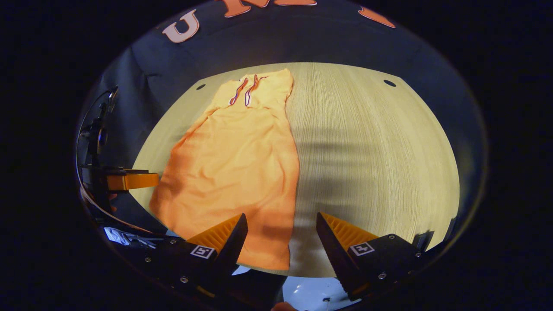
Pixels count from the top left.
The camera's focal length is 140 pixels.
Less than 5 in between the lens and the shirt at 233,168?
A) No B) Yes
Answer:
A) No
Less than 3.5 in between the lens and the spot at pixel 342,170?
A) No B) Yes
Answer:
A) No
Less than 4 in between the lens and the spot at pixel 287,181?
A) Yes B) No
Answer:
B) No
Less than 4 in between the lens and the spot at pixel 172,168?
A) No B) Yes
Answer:
A) No
Less than 8 in between the lens and the spot at pixel 159,159?
A) No B) Yes
Answer:
A) No
Less than 15 in between the lens and the spot at pixel 341,122?
A) Yes B) No
Answer:
A) Yes
